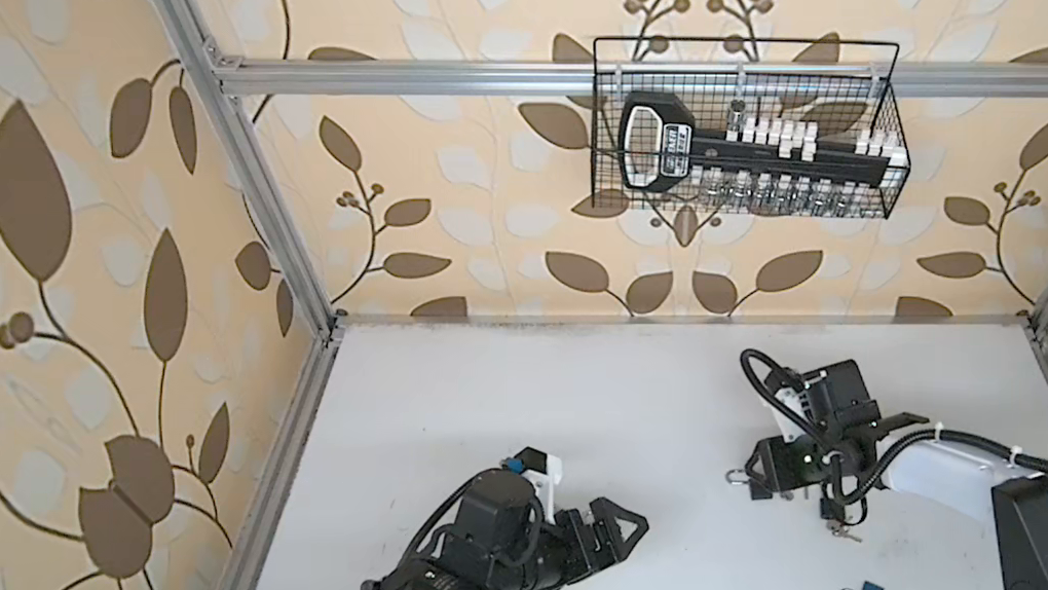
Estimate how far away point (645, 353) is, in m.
1.226
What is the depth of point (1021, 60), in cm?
93.1
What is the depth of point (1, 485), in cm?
65.3
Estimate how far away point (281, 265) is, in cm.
115.7
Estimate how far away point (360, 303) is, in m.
1.255
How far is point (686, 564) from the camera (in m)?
0.972
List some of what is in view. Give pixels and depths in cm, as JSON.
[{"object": "black tool set in basket", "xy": [661, 145], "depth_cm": 86.0}, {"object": "back wire basket", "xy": [739, 127], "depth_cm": 83.5}]
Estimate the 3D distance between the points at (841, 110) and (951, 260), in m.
0.343
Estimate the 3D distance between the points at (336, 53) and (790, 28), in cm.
55.8
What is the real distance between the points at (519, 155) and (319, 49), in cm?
27.1
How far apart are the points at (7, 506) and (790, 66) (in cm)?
93.7
